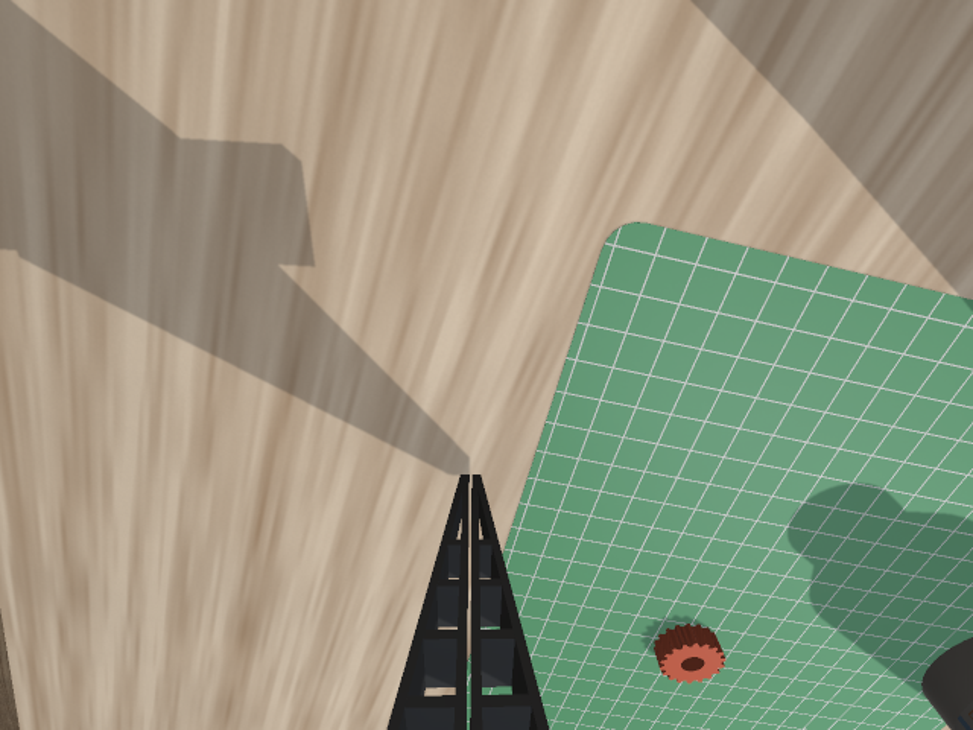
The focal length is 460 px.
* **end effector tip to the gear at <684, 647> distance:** 4.0 in
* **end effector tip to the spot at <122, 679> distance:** 7.3 in
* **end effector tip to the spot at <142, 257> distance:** 4.2 in
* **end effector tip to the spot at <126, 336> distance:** 4.1 in
